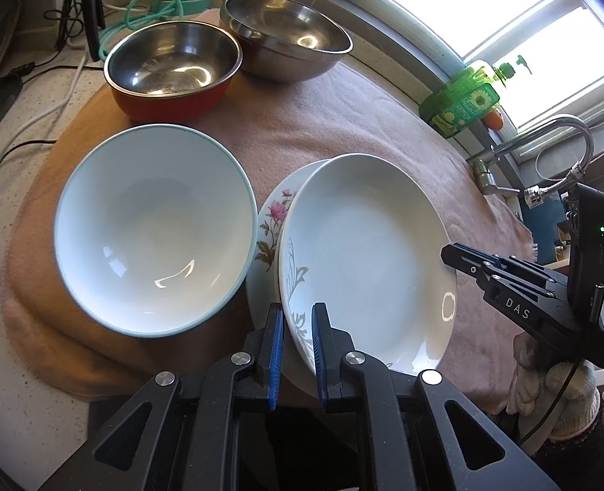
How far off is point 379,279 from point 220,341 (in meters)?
0.127

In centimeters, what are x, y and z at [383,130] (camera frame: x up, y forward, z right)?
(15.1, 29.0, 10.8)

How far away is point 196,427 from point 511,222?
70.5cm

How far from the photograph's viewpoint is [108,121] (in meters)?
0.142

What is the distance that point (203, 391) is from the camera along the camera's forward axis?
0.060 m

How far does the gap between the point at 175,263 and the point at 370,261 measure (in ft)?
0.457

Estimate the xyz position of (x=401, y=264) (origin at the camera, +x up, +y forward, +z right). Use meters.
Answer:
(-0.017, 0.203, 0.086)

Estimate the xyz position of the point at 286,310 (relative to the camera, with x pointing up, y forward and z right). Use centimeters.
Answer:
(-3.0, 11.2, -0.7)

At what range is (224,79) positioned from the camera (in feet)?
0.452

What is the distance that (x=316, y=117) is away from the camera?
9.35 inches

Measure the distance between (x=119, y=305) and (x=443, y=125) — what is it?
567 millimetres

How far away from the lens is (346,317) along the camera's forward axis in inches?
6.54

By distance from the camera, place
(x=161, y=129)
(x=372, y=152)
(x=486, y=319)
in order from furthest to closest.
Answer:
(x=486, y=319) > (x=372, y=152) > (x=161, y=129)

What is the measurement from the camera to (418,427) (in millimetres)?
55

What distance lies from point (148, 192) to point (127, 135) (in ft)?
0.122

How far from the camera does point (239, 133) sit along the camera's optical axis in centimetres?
19.5

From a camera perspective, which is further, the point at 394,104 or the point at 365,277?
the point at 394,104

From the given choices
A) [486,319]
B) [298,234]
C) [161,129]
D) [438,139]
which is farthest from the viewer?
[438,139]

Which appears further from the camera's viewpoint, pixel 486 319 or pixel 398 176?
pixel 486 319

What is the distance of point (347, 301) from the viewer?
0.171 meters

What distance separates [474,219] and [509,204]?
0.452 metres

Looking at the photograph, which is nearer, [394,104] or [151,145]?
[151,145]

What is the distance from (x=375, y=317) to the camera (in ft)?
0.585
